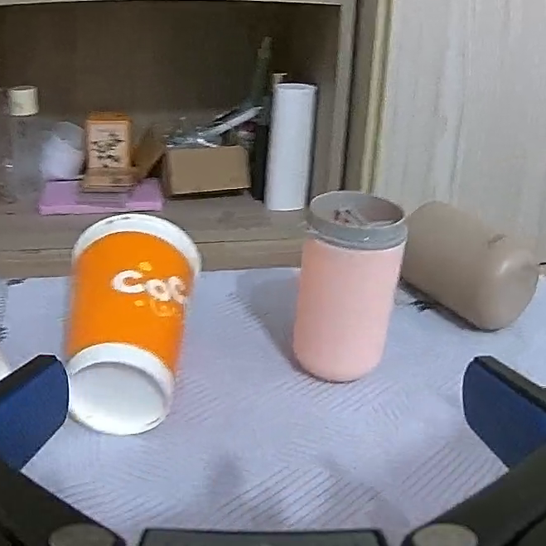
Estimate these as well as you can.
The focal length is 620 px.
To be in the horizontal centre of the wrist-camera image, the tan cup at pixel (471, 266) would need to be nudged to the left.
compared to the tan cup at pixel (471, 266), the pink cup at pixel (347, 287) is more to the left in this shot.
